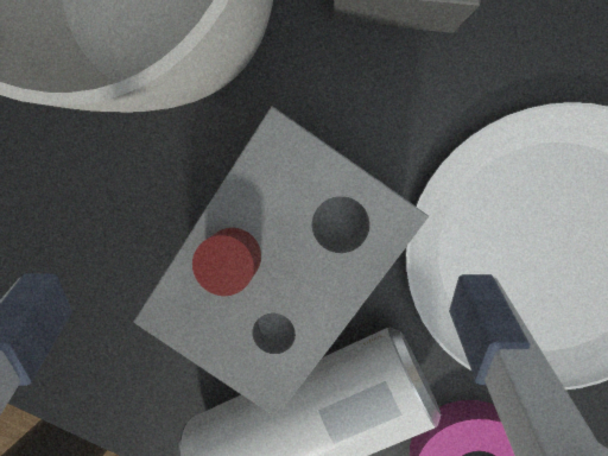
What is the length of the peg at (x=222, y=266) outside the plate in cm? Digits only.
1.7
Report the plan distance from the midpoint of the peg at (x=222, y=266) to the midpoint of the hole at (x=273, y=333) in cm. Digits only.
3.7
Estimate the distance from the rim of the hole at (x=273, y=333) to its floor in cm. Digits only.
1.4
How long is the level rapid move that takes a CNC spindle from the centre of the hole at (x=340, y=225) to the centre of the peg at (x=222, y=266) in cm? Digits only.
4.5
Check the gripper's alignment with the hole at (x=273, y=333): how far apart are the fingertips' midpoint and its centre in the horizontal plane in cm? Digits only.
4.0
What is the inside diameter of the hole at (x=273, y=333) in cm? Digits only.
1.8
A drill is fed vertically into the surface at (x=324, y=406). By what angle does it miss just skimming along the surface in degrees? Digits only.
55
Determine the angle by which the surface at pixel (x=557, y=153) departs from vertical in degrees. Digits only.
90
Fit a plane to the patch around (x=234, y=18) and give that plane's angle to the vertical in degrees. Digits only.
1
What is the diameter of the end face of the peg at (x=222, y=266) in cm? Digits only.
2.3
